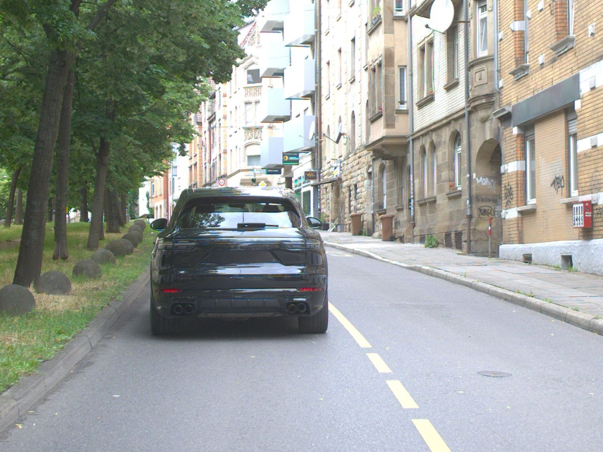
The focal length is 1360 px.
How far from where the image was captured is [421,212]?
46.0 meters

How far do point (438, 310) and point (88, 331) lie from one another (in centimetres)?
641

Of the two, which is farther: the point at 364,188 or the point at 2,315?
the point at 364,188

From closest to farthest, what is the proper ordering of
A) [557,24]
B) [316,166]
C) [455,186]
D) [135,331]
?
[135,331]
[557,24]
[455,186]
[316,166]

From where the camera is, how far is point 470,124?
124ft

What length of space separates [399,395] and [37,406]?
114 inches

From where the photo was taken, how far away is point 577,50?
26.9 metres

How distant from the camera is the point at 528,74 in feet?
102

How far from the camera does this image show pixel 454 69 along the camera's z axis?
39.8 meters

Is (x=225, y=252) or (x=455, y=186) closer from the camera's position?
(x=225, y=252)

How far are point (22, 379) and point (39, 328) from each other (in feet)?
12.5

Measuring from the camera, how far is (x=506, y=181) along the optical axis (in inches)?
1412

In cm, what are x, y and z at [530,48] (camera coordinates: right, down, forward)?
(531, -409, 3137)

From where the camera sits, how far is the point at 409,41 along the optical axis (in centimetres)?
4551

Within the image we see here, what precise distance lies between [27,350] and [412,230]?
115 ft

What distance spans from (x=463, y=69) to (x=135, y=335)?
25367mm

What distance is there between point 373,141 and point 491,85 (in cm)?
2325

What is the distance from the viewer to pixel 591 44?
26.1m

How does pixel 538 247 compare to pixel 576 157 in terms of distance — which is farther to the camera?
pixel 538 247

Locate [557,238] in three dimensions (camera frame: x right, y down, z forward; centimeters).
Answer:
(553, 26, 2926)

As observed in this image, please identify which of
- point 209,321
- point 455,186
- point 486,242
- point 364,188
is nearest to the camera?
point 209,321

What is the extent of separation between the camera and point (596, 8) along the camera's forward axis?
25.8 meters

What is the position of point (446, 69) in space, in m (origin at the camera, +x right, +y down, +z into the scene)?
(4.41, -4.75, 41.35)
